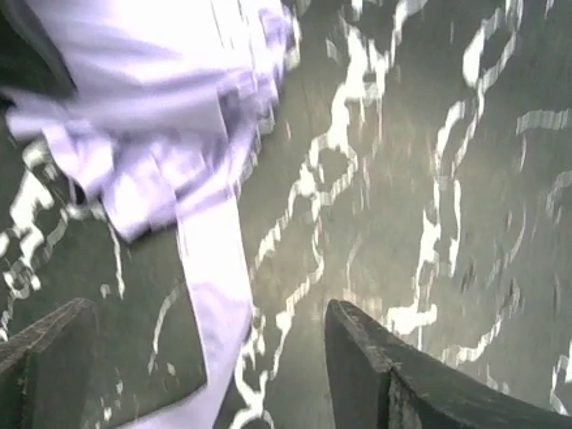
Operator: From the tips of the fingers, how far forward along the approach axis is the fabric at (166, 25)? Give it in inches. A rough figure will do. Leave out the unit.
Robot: 6
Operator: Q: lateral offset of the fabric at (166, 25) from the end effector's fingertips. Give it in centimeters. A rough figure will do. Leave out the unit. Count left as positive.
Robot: +2
